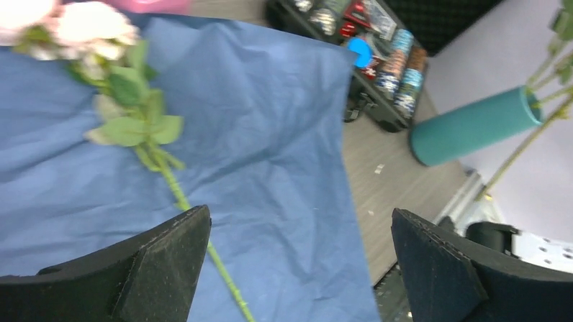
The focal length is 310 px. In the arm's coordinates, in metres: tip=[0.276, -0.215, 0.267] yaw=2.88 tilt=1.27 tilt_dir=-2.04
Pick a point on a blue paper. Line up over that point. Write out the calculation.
Blue paper: pixel (253, 80)
Going straight down, the gripper lands at: (177, 251)
Error right in the picture ≈ 0.055 m
Error up in the picture ≈ 0.215 m
Picture right, in the arm's axes = (cos(yaw), sin(yaw)) = (cos(2.88), sin(2.88)) = (-0.966, 0.259)
Picture up, in the arm's axes = (-sin(yaw), cos(yaw)) = (-0.259, -0.966)
Move = error right · picture right + error up · picture up = 0.055 · (-0.966, 0.259) + 0.215 · (-0.259, -0.966) = (-0.109, -0.193) m
New position = tip + move = (0.276, -0.215) + (-0.109, -0.193) = (0.167, -0.408) m
Length of the move = √((-0.109)² + (-0.193)²) = 0.222 m
Lined up already (within 0.02 m)? 0.222 ≥ 0.02, so no
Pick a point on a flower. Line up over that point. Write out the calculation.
Flower: pixel (92, 29)
Going straight down, the gripper lands at: (177, 251)
Error right in the picture ≈ -0.120 m
Error up in the picture ≈ 0.203 m
Picture right, in the arm's axes = (cos(yaw), sin(yaw)) = (cos(2.88), sin(2.88)) = (-0.966, 0.259)
Picture up, in the arm's axes = (-sin(yaw), cos(yaw)) = (-0.259, -0.966)
Move = error right · picture right + error up · picture up = -0.120 · (-0.966, 0.259) + 0.203 · (-0.259, -0.966) = (0.063, -0.227) m
New position = tip + move = (0.276, -0.215) + (0.063, -0.227) = (0.339, -0.442) m
Length of the move = √(0.063² + (-0.227)²) = 0.236 m
Lined up already (within 0.02 m)? 0.236 ≥ 0.02, so no
